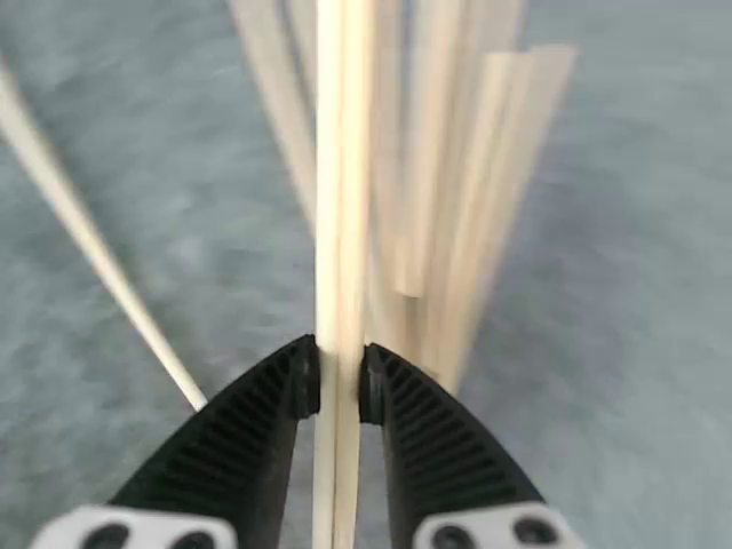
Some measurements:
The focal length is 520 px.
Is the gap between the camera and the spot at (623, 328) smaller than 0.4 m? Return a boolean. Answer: true
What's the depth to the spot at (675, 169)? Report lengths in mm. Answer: around 245 mm
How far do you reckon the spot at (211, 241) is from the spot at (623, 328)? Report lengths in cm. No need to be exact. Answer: around 21 cm
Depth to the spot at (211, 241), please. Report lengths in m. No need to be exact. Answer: around 0.20 m
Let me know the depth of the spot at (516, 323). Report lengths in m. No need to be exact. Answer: around 0.25 m
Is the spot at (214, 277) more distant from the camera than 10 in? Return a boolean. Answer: false
